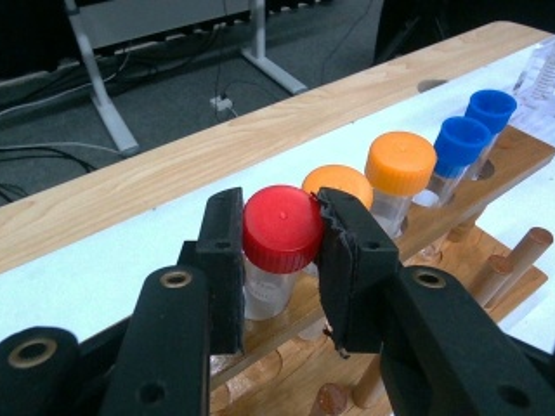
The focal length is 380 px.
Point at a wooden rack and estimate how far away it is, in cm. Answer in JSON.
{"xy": [267, 380], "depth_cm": 17.8}
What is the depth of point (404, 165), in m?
0.12
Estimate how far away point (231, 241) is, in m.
0.07
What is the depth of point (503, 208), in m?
0.27
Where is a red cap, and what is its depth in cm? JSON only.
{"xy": [281, 217], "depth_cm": 8.3}
